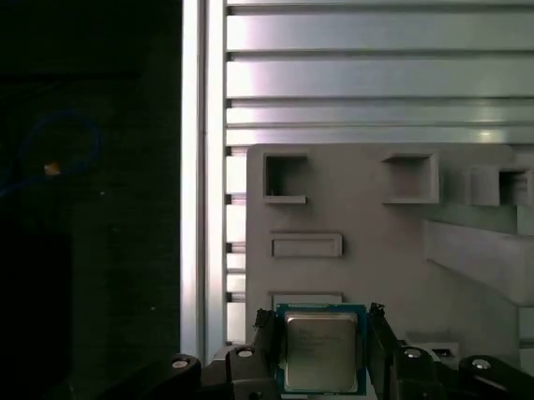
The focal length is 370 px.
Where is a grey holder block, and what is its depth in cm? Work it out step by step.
Position in the image: (531, 271)
Edge pixels: (496, 290), (504, 233)
Apparent size = sqrt((504 - 496)^2 + (290 - 233)^2) = 58 px
Actual size: about 2.7 cm
Depth = focal length * actual size / apparent size = 370 * 2.7 / 58 = 17.2 cm
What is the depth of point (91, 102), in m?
1.167
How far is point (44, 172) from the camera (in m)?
1.155
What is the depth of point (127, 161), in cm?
115.9
